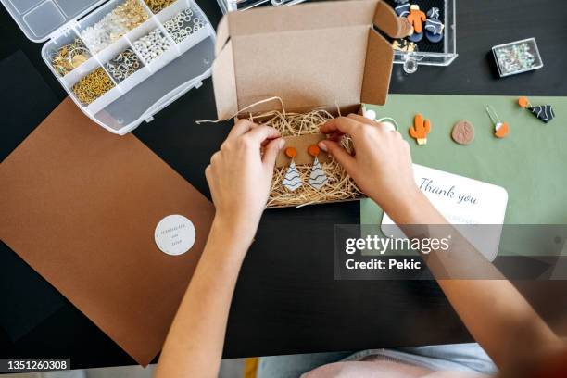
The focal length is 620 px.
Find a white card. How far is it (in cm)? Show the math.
Position in the image: (462, 207)
Edges: (415, 180), (502, 223)
Apparent size = sqrt((502 - 415)^2 + (223 - 180)^2) = 97 px
True size ≈ 12.2 cm
Depth = focal length * true size / apparent size = 620 * 12.2 / 97 = 78.0 cm
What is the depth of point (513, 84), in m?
0.809
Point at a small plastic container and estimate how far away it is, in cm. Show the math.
Position in the image: (517, 56)
Edges: (496, 60), (538, 54)
Apparent size = sqrt((538 - 496)^2 + (60 - 54)^2) = 42 px
True size ≈ 5.6 cm
Depth = focal length * true size / apparent size = 620 * 5.6 / 42 = 82.7 cm
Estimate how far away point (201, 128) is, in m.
0.780
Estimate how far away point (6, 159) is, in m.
0.769
